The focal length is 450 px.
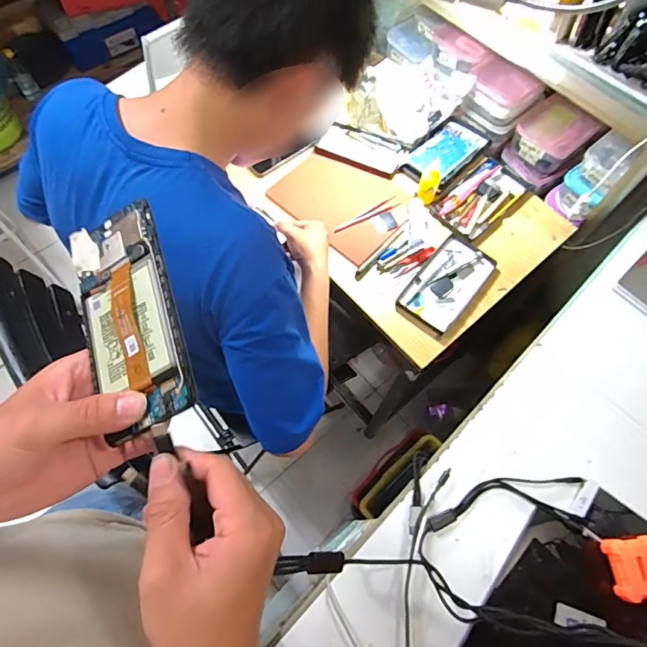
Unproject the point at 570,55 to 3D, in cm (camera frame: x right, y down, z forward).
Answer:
(39.8, -43.2, 72.7)

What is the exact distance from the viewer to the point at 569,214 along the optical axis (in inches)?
33.90

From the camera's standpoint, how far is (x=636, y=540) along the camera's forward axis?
54.4 centimetres

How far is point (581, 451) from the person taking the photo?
625 millimetres

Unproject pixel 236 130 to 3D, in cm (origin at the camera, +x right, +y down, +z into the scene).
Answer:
(-10.9, -24.3, 56.6)

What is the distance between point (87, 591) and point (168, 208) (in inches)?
14.11

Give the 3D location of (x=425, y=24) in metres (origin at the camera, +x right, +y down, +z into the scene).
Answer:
(0.227, -0.662, 1.001)

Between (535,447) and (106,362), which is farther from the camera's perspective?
(535,447)

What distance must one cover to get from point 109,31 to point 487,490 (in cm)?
199.6

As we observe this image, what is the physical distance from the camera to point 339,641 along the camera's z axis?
52.4 centimetres

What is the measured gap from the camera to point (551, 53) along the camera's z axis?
732 mm

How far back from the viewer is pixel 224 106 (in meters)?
0.54

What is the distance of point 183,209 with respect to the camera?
48.7cm

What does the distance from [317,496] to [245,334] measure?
0.93 meters

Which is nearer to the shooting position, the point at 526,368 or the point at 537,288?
the point at 526,368

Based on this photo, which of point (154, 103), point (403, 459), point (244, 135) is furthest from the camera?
point (403, 459)

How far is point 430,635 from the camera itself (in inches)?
20.86

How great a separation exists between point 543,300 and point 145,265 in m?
1.10

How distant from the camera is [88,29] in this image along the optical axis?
1661mm

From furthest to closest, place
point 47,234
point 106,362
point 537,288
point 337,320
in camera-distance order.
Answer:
1. point 47,234
2. point 537,288
3. point 337,320
4. point 106,362

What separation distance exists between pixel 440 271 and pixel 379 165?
0.859 feet

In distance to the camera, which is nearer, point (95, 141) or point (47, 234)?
point (95, 141)

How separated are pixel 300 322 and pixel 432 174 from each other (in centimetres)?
44.3
